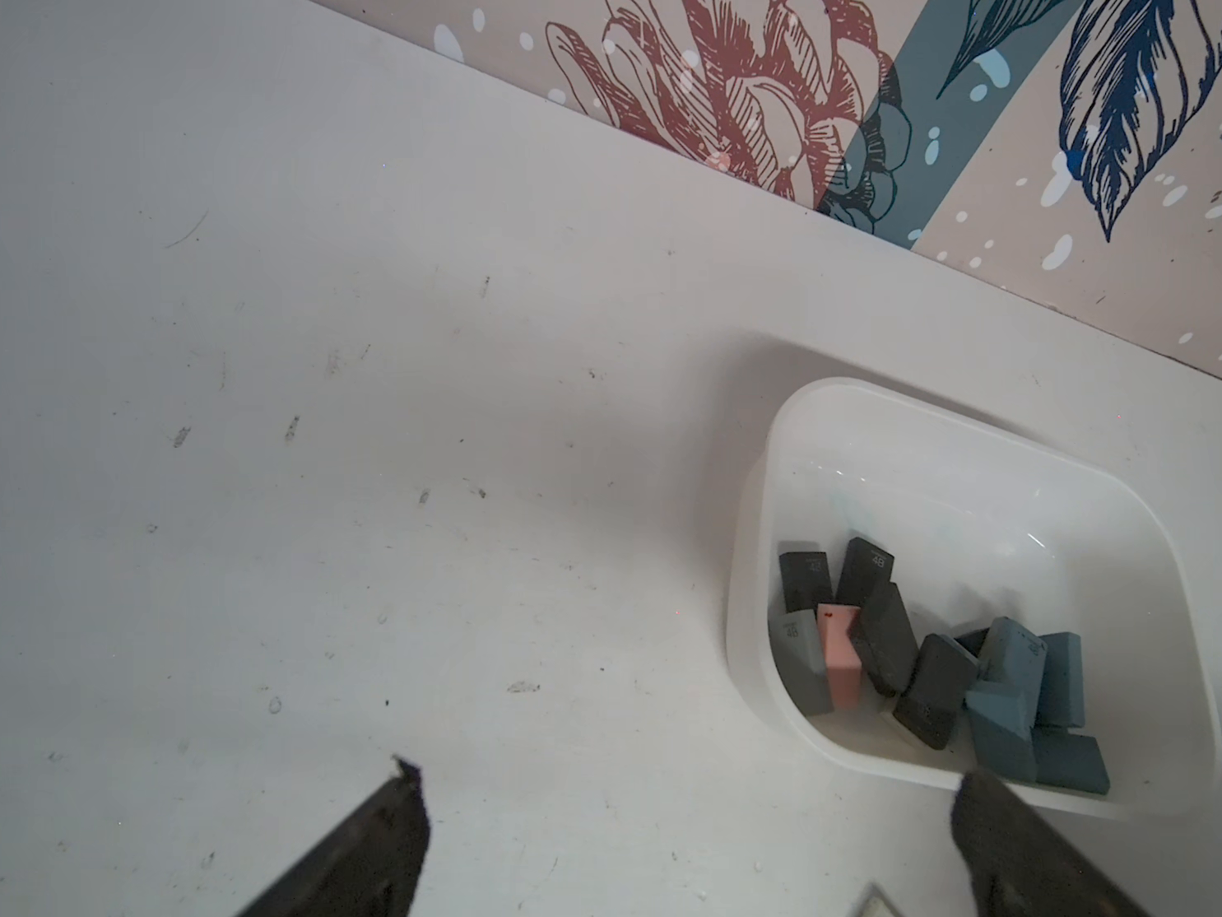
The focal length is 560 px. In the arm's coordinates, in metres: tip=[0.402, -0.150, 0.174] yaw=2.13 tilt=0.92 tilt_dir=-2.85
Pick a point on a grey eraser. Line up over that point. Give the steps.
Grey eraser: pixel (1061, 711)
Where the gripper would land: (562, 762)
Gap right in the picture: about 0.247 m
Gap up in the picture: about 0.019 m
Picture right, in the arm's axes = (cos(yaw), sin(yaw)) = (cos(2.13), sin(2.13)) = (-0.531, 0.848)
Picture up, in the arm's axes = (-sin(yaw), cos(yaw)) = (-0.848, -0.531)
Move = gap right * picture right + gap up * picture up = 0.247 * (-0.531, 0.848) + 0.019 * (-0.848, -0.531) = (-0.147, 0.199) m
Goal = tip + move = (0.402, -0.150) + (-0.147, 0.199) = (0.255, 0.049) m
Length of the move = sqrt((-0.147)^2 + 0.199^2) = 0.247 m
Lined up already (within 0.02 m)? 0.247 >= 0.02, so no
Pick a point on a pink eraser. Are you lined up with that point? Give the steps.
Pink eraser: pixel (843, 663)
Where the gripper would land: (562, 762)
Gap right in the picture: about 0.127 m
Gap up in the picture: about 0.039 m
Picture right, in the arm's axes = (cos(yaw), sin(yaw)) = (cos(2.13), sin(2.13)) = (-0.531, 0.848)
Picture up, in the arm's axes = (-sin(yaw), cos(yaw)) = (-0.848, -0.531)
Move = gap right * picture right + gap up * picture up = 0.127 * (-0.531, 0.848) + 0.039 * (-0.848, -0.531) = (-0.101, 0.087) m
Goal = tip + move = (0.402, -0.150) + (-0.101, 0.087) = (0.301, -0.063) m
Length of the move = sqrt((-0.101)^2 + 0.087^2) = 0.133 m
Lined up (within 0.02 m)? 0.133 >= 0.02, so no
